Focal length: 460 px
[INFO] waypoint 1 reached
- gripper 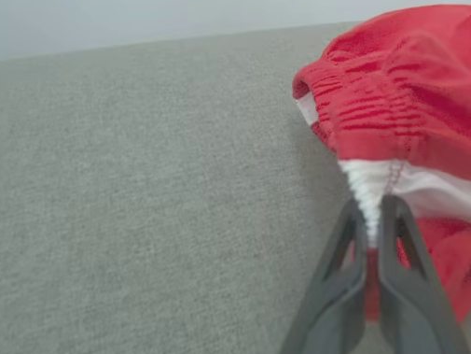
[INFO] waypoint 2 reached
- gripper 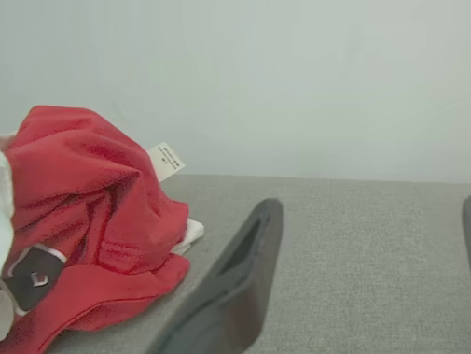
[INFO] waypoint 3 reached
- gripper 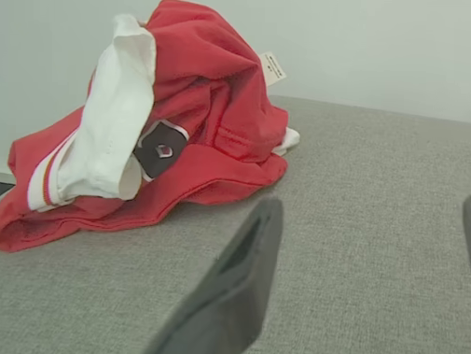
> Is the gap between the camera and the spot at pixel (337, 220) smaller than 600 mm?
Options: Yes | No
Yes
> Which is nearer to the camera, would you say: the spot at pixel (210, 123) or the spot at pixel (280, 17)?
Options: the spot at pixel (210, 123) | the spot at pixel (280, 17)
the spot at pixel (210, 123)
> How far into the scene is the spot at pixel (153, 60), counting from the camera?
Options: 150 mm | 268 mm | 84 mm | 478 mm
268 mm
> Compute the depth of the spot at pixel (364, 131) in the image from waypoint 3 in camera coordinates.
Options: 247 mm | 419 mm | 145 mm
419 mm
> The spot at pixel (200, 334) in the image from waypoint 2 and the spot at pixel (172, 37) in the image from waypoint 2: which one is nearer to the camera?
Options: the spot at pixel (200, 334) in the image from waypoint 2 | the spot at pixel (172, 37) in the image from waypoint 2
the spot at pixel (200, 334) in the image from waypoint 2
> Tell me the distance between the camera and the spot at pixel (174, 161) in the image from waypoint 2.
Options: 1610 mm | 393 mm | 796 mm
393 mm
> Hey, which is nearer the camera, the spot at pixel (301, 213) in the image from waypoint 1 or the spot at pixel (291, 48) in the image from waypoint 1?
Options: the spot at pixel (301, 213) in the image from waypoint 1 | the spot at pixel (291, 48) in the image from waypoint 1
the spot at pixel (301, 213) in the image from waypoint 1
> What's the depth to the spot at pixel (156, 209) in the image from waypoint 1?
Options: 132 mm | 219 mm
219 mm
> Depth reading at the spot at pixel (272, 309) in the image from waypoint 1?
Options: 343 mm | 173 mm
173 mm
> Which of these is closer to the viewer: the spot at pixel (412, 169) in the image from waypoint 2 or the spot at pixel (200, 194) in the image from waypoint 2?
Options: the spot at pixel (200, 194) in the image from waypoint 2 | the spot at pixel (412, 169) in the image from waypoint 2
the spot at pixel (200, 194) in the image from waypoint 2
